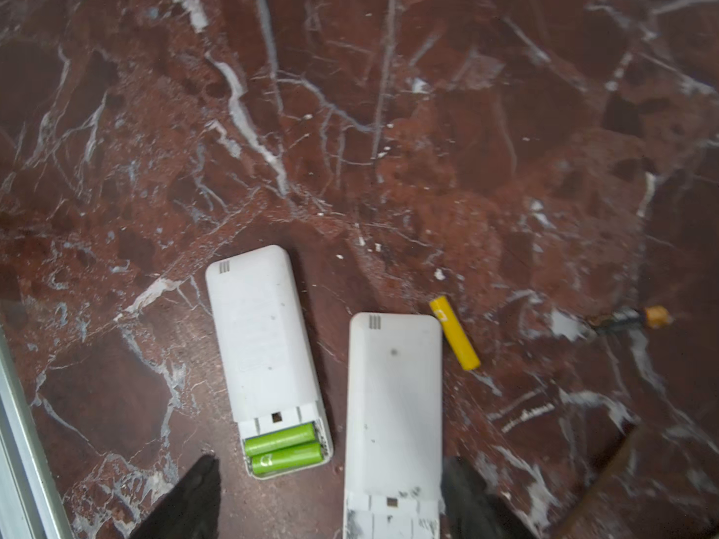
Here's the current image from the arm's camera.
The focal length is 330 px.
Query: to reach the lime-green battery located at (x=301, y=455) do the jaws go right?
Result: No.
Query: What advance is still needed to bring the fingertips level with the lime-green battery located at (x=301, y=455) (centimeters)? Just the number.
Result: 7.0
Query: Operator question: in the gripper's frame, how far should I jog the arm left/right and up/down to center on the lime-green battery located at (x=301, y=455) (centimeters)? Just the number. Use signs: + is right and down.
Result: [-1.3, 8.6]
